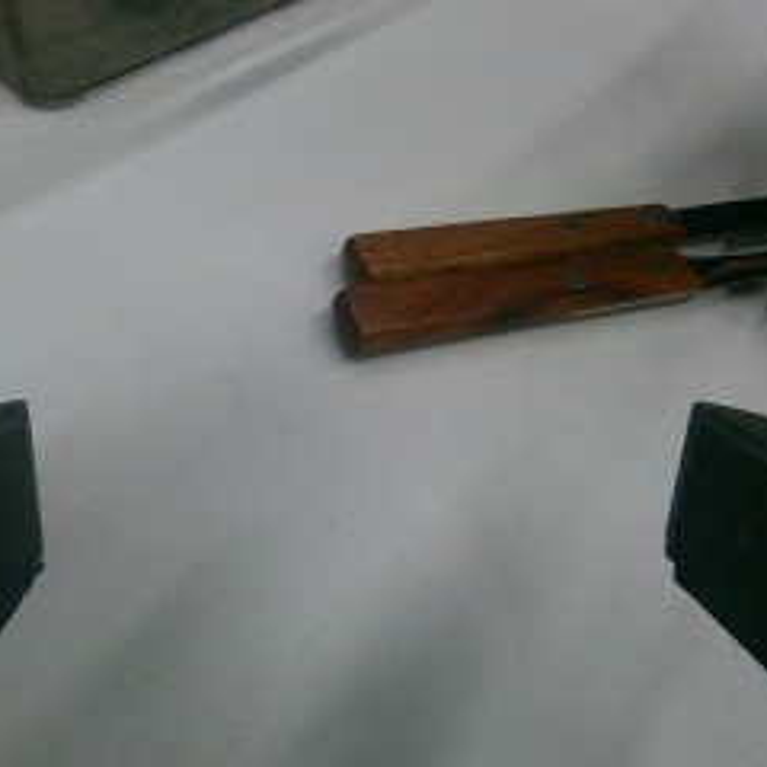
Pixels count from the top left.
Q: From this photo, how wide is the handle at pixel (391,314)?
A: About 0.015 meters
Q: please estimate depth for the handle at pixel (391,314)
A: About 0.162 meters
